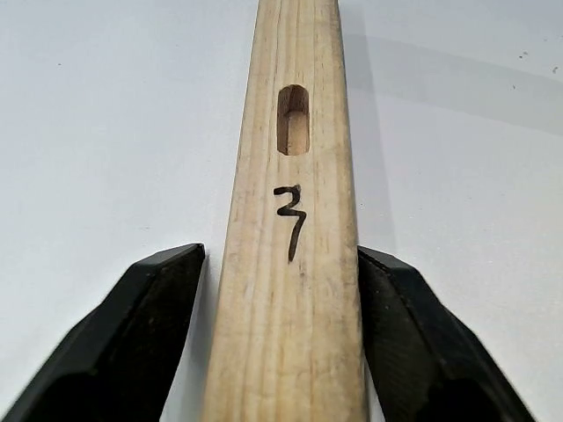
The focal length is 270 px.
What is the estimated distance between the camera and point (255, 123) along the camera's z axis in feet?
0.32

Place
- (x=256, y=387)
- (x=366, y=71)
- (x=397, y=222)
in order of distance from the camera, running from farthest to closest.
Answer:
(x=366, y=71)
(x=397, y=222)
(x=256, y=387)

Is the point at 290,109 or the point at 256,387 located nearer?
the point at 256,387

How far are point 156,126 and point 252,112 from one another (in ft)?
0.18

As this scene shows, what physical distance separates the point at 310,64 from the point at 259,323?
0.330 feet

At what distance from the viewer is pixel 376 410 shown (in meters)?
0.08

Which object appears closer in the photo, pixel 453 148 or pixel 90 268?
pixel 90 268

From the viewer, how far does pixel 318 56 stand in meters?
0.11

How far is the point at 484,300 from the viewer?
0.10 metres

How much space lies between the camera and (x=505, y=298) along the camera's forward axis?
0.10 metres

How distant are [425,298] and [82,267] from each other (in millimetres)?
116

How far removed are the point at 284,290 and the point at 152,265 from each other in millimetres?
36

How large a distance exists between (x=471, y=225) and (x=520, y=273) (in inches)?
0.98

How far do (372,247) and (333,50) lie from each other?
0.08 meters

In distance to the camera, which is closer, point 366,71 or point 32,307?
point 32,307

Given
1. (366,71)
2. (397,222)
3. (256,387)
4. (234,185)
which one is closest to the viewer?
(256,387)

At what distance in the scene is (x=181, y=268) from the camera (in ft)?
0.28

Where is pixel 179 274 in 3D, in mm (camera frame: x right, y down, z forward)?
(-32, 14, 83)

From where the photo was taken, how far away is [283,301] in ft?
0.24

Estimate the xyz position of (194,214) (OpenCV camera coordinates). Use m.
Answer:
(-0.036, -0.007, 0.111)

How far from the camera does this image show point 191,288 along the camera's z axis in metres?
0.09

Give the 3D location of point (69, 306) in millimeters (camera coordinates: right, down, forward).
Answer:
(-76, 27, 96)

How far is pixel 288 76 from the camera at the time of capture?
0.11m
